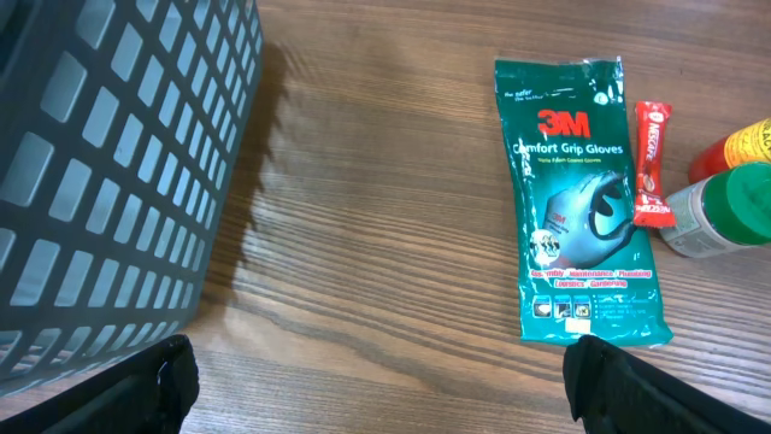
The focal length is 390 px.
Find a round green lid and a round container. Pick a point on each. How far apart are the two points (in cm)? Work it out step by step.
Round green lid: at (737, 191), depth ≈ 30.9 cm
Round container: at (721, 209), depth ≈ 31.3 cm
Offset in the image plane ≈ 1.8 cm
Depth offset = 31.3 - 30.9 = 0.4 cm
Straight-line distance = √(offset in the image plane² + depth offset²) = √(1.8² + 0.4²) = 1.8 cm
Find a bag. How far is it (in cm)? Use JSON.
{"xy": [590, 294], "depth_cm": 34.8}
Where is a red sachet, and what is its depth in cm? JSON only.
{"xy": [654, 216], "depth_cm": 36.2}
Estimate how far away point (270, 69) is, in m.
0.434
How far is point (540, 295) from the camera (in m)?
0.348
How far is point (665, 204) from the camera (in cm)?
36.6
